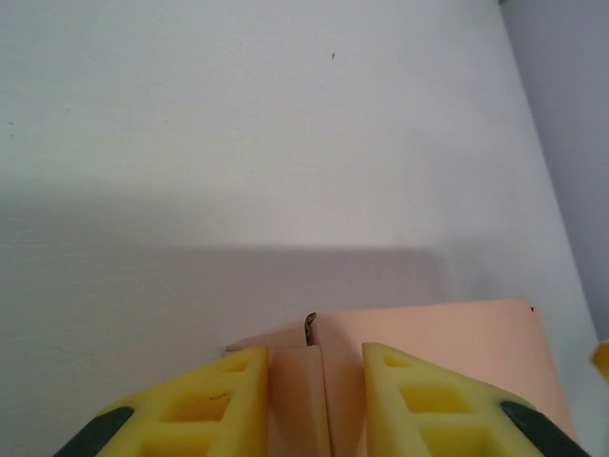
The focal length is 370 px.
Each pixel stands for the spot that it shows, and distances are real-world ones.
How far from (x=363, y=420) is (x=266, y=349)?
0.089ft

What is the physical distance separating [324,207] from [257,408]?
0.100m

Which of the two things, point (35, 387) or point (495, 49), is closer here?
point (35, 387)

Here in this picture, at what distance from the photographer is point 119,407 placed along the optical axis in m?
0.066

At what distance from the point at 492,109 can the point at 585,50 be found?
0.305 metres

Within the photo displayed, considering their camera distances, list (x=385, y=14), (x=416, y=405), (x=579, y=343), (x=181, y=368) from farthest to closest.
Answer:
(x=579, y=343), (x=385, y=14), (x=181, y=368), (x=416, y=405)

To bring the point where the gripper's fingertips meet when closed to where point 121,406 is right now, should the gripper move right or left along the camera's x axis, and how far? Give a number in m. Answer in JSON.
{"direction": "left", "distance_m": 0.034}

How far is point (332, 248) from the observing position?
0.523 feet

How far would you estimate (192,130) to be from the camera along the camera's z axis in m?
0.121

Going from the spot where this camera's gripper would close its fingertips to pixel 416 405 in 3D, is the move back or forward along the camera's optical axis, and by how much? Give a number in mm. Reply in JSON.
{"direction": "back", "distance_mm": 22}

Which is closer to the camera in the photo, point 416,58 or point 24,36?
point 24,36

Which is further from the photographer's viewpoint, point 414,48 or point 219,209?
point 414,48

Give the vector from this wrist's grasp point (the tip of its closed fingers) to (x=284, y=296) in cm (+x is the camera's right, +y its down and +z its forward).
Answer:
(-0.8, -1.0, 4.2)

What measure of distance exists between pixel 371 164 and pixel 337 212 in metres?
0.045

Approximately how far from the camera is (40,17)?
95 millimetres

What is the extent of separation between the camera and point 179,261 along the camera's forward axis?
109mm

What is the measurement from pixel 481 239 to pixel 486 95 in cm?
19.5

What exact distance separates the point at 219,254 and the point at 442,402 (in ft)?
0.249

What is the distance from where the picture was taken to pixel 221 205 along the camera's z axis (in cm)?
12.3

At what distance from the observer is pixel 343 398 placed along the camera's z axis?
0.083 m

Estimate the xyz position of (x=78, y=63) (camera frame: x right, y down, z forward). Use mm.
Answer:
(-60, -44, 99)

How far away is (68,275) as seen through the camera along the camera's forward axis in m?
0.088

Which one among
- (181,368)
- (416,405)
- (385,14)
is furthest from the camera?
(385,14)

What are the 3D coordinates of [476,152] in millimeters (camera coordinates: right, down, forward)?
(156, -68, 332)

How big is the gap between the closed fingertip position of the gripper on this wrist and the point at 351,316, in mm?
16

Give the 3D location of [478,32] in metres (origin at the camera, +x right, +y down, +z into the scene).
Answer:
(0.208, -0.230, 0.434)

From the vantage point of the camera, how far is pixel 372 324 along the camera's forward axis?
0.097 metres
